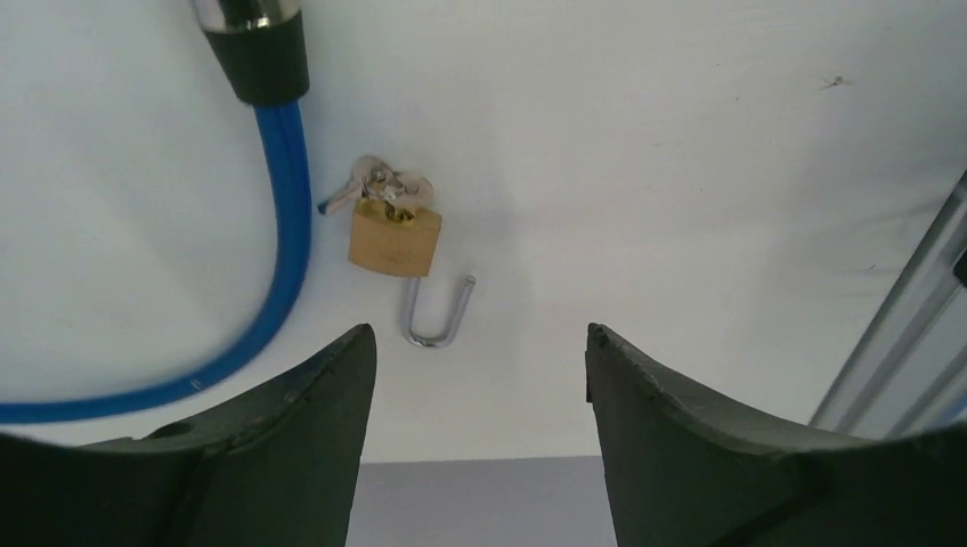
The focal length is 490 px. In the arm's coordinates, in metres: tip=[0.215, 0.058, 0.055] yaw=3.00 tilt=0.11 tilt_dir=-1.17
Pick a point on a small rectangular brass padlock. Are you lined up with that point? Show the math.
Small rectangular brass padlock: pixel (391, 242)
Going straight down, the gripper lands at: (488, 231)
Offset right in the picture ≈ -0.033 m
Offset up in the picture ≈ 0.004 m
Picture right, in the arm's axes = (cos(yaw), sin(yaw)) = (cos(3.00), sin(3.00)) = (-0.990, 0.141)
Picture up, in the arm's axes = (-sin(yaw), cos(yaw)) = (-0.141, -0.990)
Move = offset right × picture right + offset up × picture up = -0.033 × (-0.990, 0.141) + 0.004 × (-0.141, -0.990) = (0.032, -0.009) m
Target = tip + move = (0.215, 0.058) + (0.032, -0.009) = (0.247, 0.049) m
Distance to move = √(0.032² + (-0.009)²) = 0.033 m
Lined up (within 0.02 m)? 0.033 ≥ 0.02, so no
